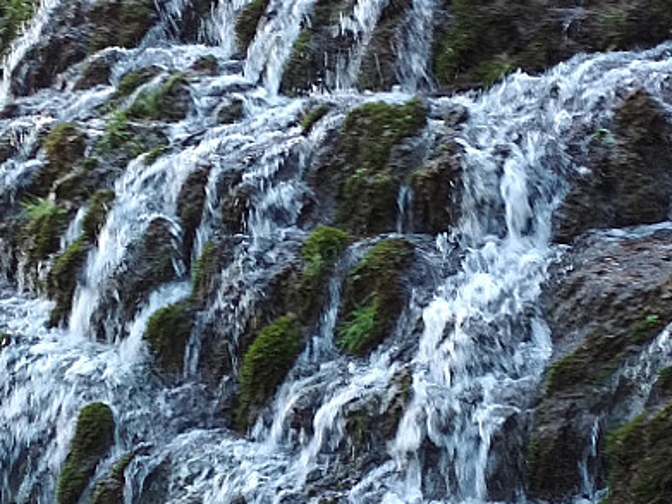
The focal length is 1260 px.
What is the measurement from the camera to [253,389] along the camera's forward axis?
617 cm

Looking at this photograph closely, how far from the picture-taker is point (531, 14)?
7428 millimetres

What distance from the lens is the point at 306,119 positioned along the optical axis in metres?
7.30

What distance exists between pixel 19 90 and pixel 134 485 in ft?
14.4

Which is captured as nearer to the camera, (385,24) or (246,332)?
(246,332)

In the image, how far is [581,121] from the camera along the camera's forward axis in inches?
256

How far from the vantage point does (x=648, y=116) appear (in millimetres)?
6292

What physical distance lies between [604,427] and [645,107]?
77.2 inches

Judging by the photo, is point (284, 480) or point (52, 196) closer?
point (284, 480)

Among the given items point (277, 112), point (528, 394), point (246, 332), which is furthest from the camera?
point (277, 112)

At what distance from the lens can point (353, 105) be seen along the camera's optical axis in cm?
727

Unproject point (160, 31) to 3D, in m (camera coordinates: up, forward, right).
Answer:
(1.63, 9.32, -1.30)

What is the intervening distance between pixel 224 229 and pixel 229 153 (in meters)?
0.58

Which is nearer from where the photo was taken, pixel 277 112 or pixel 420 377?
pixel 420 377

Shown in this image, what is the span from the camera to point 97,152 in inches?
315

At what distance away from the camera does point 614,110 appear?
21.1 ft

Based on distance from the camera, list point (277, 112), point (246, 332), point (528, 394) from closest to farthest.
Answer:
point (528, 394) → point (246, 332) → point (277, 112)

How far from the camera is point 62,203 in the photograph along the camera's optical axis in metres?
7.83

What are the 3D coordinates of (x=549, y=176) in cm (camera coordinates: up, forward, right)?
(38, 635, 107)

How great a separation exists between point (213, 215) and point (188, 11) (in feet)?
9.10

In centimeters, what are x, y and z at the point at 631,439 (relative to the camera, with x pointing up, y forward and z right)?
(-72, 489, 114)

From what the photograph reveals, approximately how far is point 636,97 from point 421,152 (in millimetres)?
1148

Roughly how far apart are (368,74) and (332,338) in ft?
7.24
